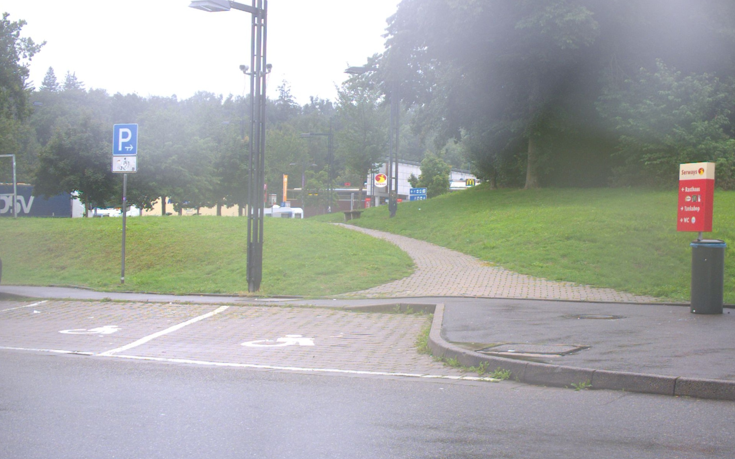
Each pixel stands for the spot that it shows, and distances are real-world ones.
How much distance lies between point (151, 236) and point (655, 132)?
1804cm

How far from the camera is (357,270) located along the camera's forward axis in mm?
24985

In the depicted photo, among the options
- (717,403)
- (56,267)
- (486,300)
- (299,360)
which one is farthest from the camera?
(56,267)

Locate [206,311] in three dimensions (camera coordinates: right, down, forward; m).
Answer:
(-2.49, 1.26, 20.39)

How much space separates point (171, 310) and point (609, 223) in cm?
1313

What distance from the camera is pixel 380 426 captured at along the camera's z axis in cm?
940

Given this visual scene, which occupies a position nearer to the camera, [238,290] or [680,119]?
[238,290]

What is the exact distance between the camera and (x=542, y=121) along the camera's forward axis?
44.9 meters

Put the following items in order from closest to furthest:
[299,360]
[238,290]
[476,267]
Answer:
[299,360]
[238,290]
[476,267]

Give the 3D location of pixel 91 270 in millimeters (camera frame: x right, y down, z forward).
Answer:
(-5932, 883, 28289)

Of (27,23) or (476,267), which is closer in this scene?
(476,267)

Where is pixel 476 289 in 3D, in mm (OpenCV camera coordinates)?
(1833, 1001, 22059)

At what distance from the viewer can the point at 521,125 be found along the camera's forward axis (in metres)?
45.3

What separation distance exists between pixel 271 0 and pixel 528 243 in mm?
9423

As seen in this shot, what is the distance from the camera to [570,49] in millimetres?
44071

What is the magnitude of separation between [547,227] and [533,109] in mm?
18093

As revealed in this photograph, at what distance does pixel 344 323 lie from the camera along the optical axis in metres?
17.9

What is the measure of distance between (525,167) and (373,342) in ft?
116

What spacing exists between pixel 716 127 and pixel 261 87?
20416mm

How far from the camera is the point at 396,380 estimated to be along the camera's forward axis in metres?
12.2

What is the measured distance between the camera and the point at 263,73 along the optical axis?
23245 millimetres

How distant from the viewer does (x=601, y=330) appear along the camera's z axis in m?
15.0

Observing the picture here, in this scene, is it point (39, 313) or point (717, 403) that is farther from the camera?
point (39, 313)
